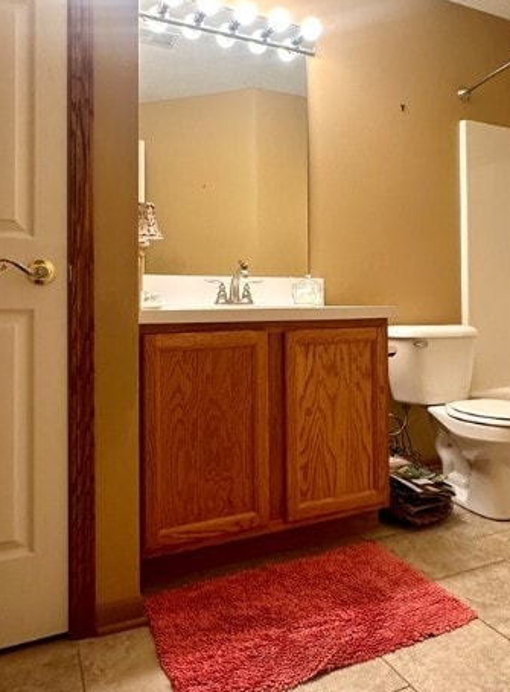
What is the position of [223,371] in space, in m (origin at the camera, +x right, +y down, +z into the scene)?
(-0.09, 0.07, 1.73)

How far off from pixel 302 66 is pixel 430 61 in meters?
0.77

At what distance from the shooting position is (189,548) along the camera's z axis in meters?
1.75

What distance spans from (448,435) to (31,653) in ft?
5.43

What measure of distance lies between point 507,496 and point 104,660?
1.52 meters

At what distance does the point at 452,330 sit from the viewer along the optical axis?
7.77ft

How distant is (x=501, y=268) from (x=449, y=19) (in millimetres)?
1387

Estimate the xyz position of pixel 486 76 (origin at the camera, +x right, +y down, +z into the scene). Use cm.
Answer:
(128, -149, 269)

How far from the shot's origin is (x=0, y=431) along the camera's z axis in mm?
1450

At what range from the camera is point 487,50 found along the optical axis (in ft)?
8.90

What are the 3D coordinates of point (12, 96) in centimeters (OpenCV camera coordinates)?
(-62, -64, 136)

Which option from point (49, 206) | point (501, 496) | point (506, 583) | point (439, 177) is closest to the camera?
point (49, 206)

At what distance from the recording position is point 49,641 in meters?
1.57

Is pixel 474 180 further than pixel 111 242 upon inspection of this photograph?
Yes

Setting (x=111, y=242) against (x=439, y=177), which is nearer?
(x=111, y=242)

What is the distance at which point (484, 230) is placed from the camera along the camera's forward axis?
277cm

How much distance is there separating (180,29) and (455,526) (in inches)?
89.5

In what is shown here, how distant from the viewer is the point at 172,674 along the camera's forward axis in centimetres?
141

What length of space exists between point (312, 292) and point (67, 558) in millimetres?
1344

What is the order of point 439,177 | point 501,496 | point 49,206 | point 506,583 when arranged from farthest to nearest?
point 439,177
point 501,496
point 506,583
point 49,206

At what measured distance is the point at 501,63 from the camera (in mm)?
2755

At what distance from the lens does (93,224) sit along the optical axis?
4.76 ft

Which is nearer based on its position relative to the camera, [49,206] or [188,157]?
[49,206]
